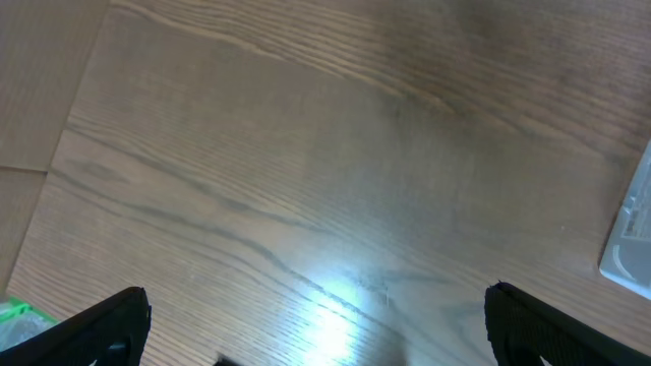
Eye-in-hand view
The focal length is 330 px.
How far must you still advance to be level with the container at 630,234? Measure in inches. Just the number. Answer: 8.4
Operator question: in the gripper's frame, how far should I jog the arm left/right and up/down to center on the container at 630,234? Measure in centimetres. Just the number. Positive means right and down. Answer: (31.7, 12.6)
